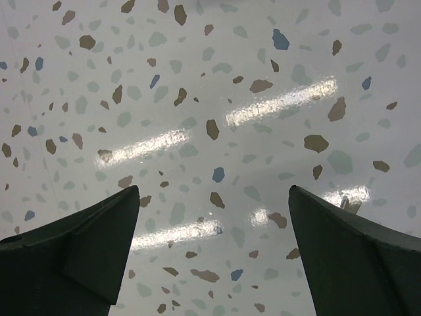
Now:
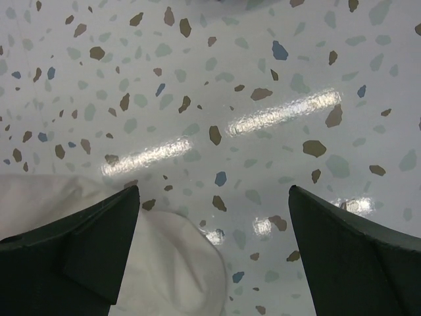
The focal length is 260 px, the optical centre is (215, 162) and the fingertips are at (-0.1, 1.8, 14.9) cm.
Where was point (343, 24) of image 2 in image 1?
[348, 10]
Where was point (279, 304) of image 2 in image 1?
[278, 302]
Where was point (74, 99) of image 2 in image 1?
[64, 91]
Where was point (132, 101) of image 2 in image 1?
[125, 93]
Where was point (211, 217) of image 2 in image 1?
[209, 214]
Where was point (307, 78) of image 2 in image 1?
[309, 69]
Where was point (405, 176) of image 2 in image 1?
[410, 172]
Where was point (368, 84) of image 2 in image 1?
[373, 76]
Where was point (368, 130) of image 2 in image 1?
[372, 124]
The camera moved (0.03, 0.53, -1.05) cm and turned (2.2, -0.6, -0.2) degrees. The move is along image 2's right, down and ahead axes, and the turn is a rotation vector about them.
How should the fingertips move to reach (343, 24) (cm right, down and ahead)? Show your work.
Same point in image 1: (348, 10)
Lens distortion: small
Corrected for the turn = (348, 10) rotated by (-2.2, 0.6, 0.2) degrees = (349, 23)
Shift in x = 349 - 343 = 6 px, too small to triangulate
Estimated depth: about 23.3 cm
Right of the camera: about 11.7 cm
Down from the camera: about -12.6 cm
From the fingertips = (right, down, depth) - fingertips = (11.7, -12.6, 23.3) - (-0.1, 1.8, 14.9) = (11.8, -14.4, 8.4) cm
Between the fingers? no
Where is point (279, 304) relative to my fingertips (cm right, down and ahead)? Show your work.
Same point in image 1: (278, 302)
Lens distortion: small
Corrected for the turn = (278, 302) rotated by (-2.2, 0.6, 0.2) degrees = (282, 316)
Shift in y = 316 - 304 = 12 px
Pixels from centre = 316 - 162 = 154 px
Depth = (focal length * move down - pixels from centre * move ahead) / shift = (260 * 0.53 - 154 * (-1.05)) / 12 = (137.8 - (-161.7)) / 12 = 299.5 / 12 = 25.0 cm
Right of the camera: about 6.2 cm
Down from the camera: about 13.9 cm
From the fingertips = (right, down, depth) - fingertips = (6.2, 13.9, 25.0) - (-0.1, 1.8, 14.9) = (6.3, 12.1, 10.1) cm
Between the fingers? no
